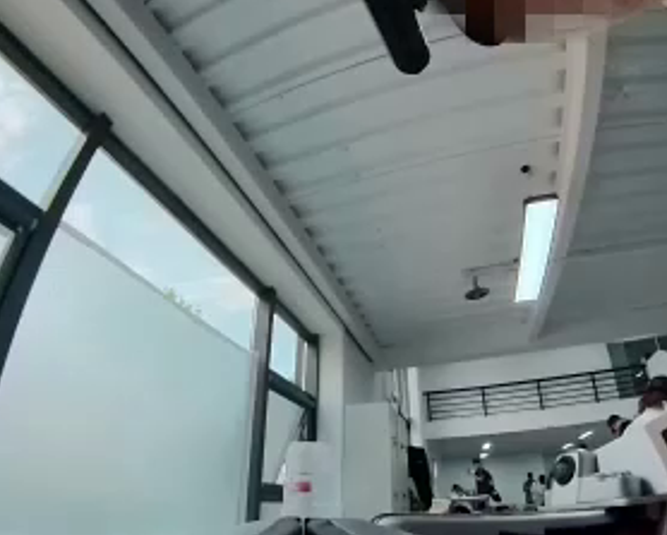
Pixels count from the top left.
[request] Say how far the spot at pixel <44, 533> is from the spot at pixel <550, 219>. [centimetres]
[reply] 304
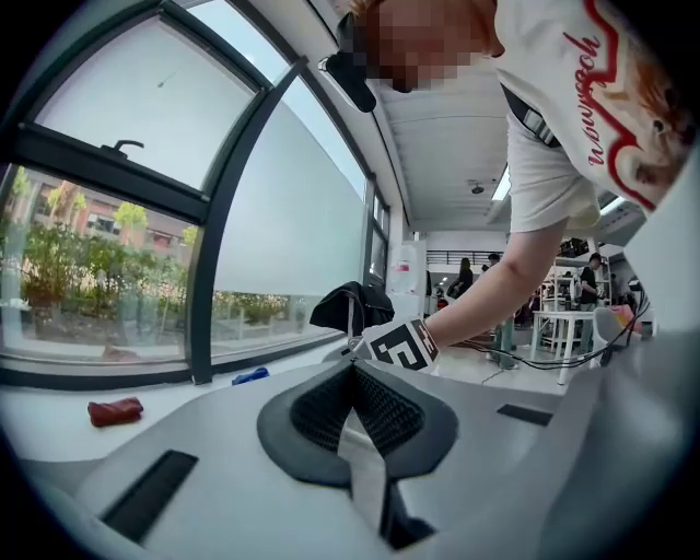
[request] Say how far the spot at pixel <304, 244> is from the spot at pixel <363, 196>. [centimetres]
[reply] 157
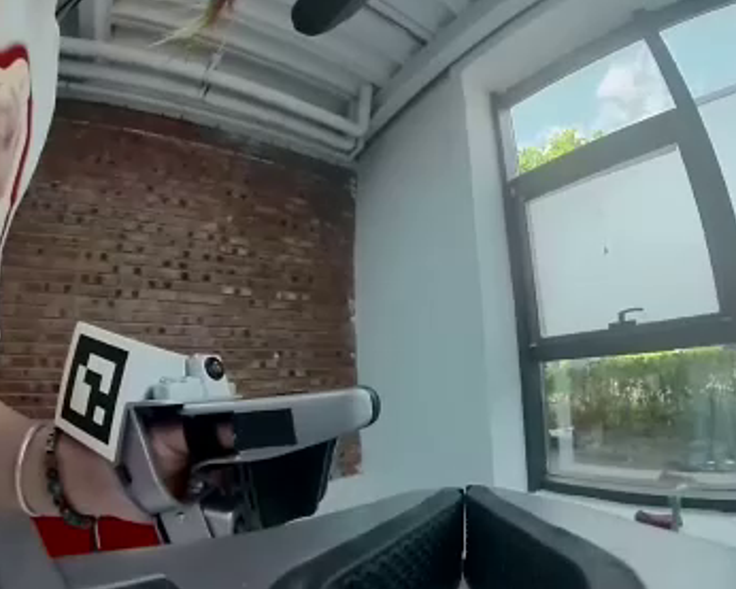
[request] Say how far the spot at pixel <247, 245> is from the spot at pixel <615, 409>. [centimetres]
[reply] 212
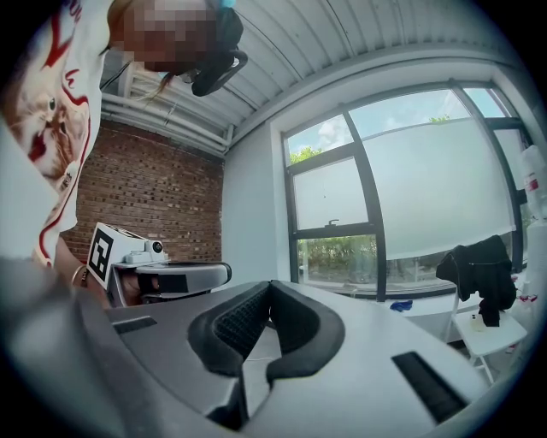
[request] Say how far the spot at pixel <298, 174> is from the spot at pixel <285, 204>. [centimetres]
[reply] 45
